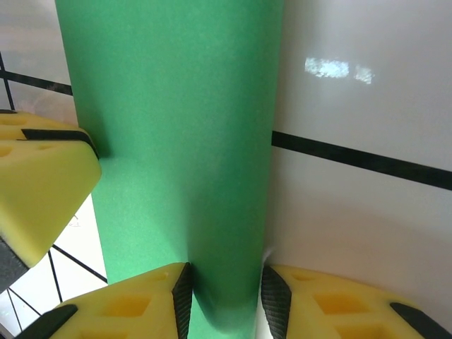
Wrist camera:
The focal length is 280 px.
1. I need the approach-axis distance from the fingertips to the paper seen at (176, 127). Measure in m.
~0.010 m.
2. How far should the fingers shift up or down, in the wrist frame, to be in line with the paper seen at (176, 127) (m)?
Up by 0.048 m.
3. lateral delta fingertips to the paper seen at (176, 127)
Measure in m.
Left by 0.016 m.
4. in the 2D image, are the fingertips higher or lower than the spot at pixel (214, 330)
Higher.
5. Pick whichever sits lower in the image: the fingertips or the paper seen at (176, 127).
The fingertips.
